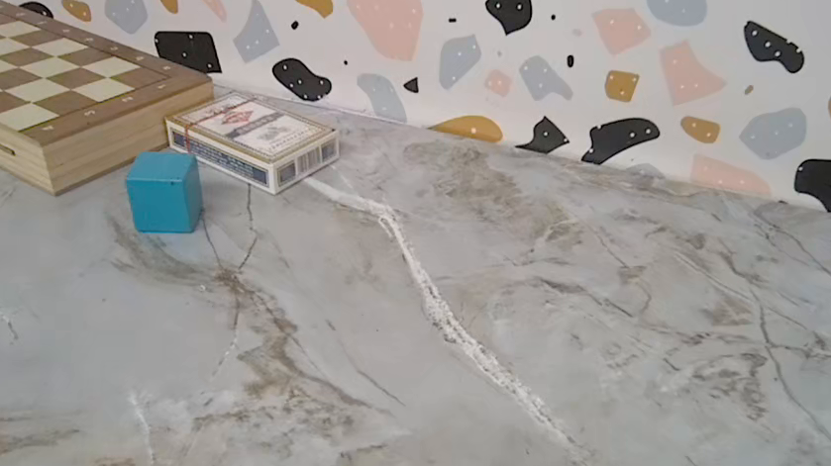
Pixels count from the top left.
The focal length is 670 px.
Q: what's the camera-frame offset from the chessboard near [46, 97] to the teal cube near [164, 176] (left/right, up/down, forward/back)?
1. 9.1 cm to the right; 5.4 cm up; 5.3 cm back 2. 9.1 cm to the left; 5.4 cm up; 5.3 cm back 3. 9.1 cm to the left; 5.4 cm down; 5.3 cm back 4. 9.1 cm to the right; 5.4 cm down; 5.3 cm back
A: 4. 9.1 cm to the right; 5.4 cm down; 5.3 cm back
Q: Is the teal cube near [164, 176] skinnier than 6.7 cm?
1. No 2. Yes
A: 2. Yes
